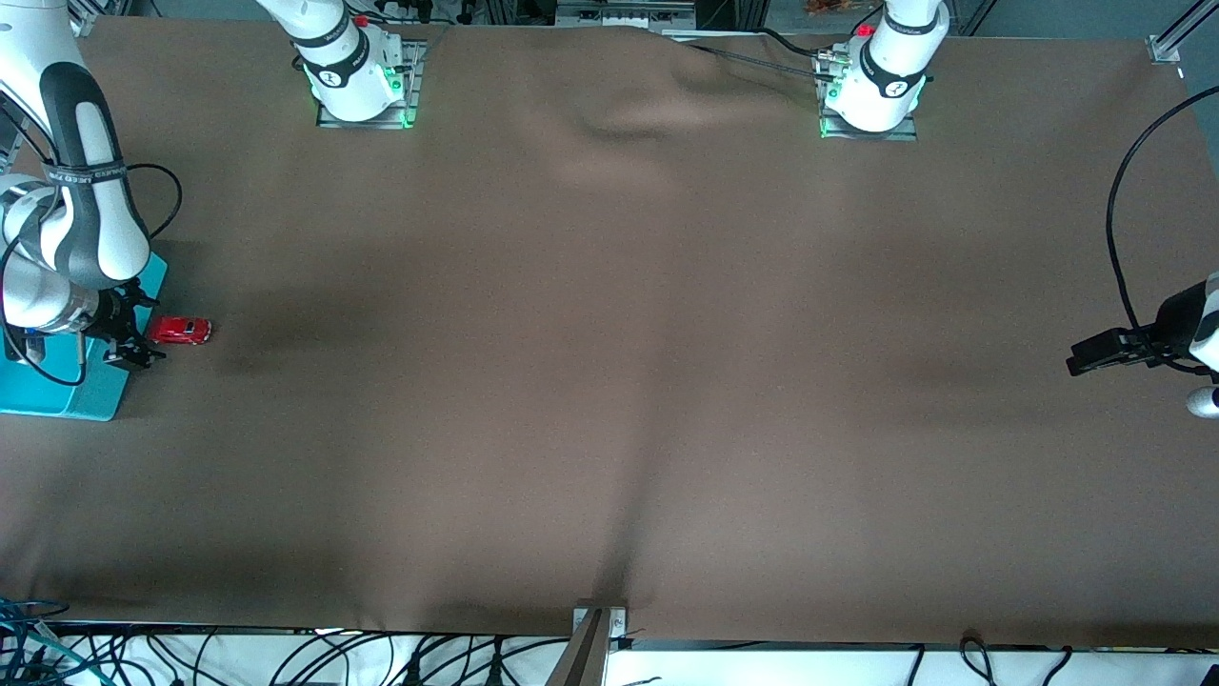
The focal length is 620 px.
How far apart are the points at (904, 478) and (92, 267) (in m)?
1.181
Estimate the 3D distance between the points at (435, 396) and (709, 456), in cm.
47.9
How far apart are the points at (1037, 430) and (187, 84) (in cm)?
175.9
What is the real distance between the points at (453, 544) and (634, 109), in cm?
88.5
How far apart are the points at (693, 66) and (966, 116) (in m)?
0.563
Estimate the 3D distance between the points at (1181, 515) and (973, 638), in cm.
41.8
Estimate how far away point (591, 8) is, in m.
2.166
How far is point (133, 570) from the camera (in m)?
0.984
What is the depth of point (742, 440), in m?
1.054
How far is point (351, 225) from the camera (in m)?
1.181
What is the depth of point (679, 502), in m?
1.019
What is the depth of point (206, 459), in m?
1.041
